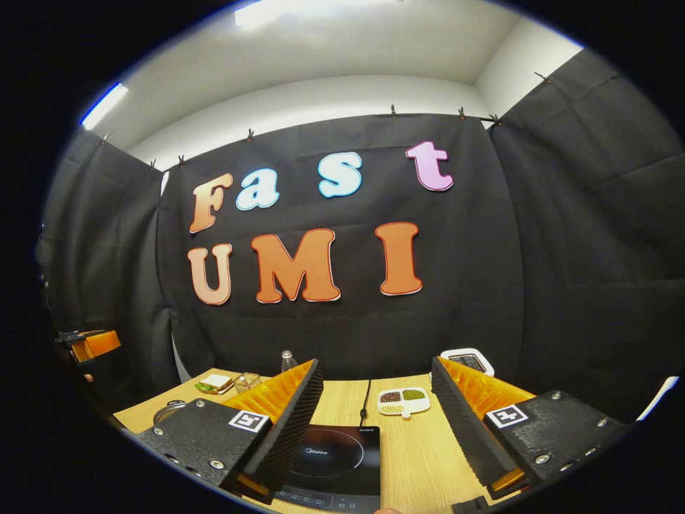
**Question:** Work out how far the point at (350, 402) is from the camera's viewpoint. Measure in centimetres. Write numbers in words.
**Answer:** Fifty-nine centimetres.

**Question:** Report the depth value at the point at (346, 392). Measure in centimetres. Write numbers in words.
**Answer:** Sixty-seven centimetres.

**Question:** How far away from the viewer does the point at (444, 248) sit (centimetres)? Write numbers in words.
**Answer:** Eighty-two centimetres.

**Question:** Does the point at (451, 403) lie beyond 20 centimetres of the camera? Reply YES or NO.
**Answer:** NO.

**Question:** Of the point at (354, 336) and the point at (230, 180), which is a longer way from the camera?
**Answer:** The point at (230, 180).

